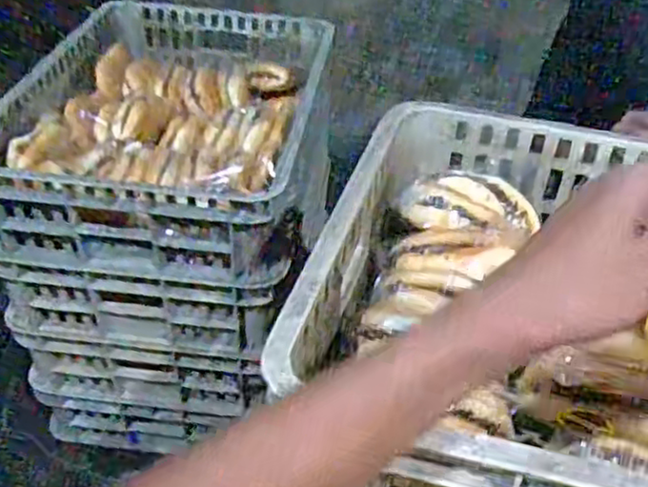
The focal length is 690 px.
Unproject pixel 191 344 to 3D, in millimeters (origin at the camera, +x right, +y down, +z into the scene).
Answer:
(-192, 147, 990)

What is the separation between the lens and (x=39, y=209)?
865 mm

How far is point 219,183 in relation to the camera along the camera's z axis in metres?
0.878

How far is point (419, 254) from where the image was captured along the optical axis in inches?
22.52

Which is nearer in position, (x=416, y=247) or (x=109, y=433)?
(x=416, y=247)

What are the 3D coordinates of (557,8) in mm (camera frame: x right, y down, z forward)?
(392, -389, 1210)

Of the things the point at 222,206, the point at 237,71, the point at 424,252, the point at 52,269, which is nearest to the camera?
the point at 424,252

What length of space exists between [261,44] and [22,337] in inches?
26.38

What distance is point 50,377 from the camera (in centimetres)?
105.8

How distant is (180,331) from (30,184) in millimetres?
274

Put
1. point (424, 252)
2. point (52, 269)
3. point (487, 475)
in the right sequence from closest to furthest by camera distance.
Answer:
1. point (487, 475)
2. point (424, 252)
3. point (52, 269)

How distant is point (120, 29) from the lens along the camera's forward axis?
4.057ft

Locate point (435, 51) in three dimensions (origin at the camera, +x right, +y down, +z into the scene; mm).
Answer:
(213, -361, 1377)

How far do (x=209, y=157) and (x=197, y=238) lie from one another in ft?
0.565

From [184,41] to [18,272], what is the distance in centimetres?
53.4

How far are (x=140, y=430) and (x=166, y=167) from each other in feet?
1.450

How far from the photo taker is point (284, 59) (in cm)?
132.8

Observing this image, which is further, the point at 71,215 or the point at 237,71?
the point at 237,71

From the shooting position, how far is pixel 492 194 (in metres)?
0.665

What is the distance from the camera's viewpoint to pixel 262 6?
1.349 m

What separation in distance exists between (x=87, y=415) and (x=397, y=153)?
28.19 inches

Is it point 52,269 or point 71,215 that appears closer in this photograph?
point 71,215

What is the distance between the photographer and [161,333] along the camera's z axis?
38.87 inches
